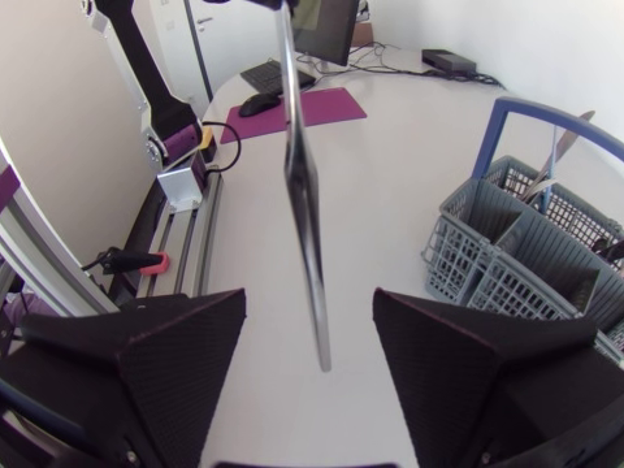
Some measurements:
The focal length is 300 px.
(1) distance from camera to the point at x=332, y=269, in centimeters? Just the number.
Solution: 35.7
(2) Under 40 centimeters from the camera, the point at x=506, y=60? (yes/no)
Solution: No
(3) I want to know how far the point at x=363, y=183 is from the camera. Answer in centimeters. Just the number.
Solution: 46.8
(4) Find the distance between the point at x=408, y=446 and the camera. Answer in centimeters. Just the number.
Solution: 20.3
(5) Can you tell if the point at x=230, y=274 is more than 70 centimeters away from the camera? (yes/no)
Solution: No
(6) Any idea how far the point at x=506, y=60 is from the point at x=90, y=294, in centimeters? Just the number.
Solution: 115.3
